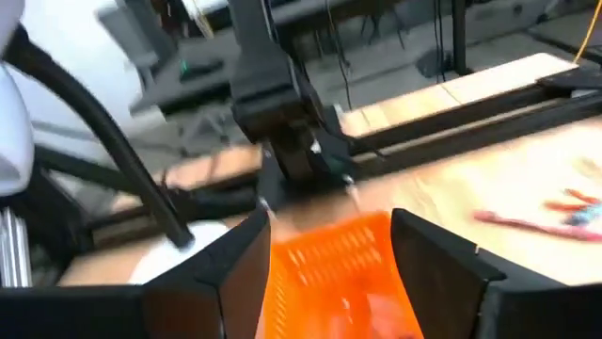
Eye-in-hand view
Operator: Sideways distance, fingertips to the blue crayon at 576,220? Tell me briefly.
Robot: 21.7 centimetres to the right, approximately.
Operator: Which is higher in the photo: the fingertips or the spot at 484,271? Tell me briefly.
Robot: In the photo, the fingertips appear higher than the spot at 484,271.
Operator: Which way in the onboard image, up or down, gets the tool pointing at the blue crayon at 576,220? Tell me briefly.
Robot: Direction: down.
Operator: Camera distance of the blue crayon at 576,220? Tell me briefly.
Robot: Roughly 25.6 centimetres.
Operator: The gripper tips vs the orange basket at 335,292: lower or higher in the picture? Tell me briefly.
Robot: In the picture, the gripper tips appear higher than the orange basket at 335,292.
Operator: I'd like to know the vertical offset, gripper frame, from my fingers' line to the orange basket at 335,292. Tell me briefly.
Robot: 14.6 centimetres down in the wrist view.
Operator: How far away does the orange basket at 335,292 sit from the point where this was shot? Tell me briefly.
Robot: 27.7 centimetres from the camera.
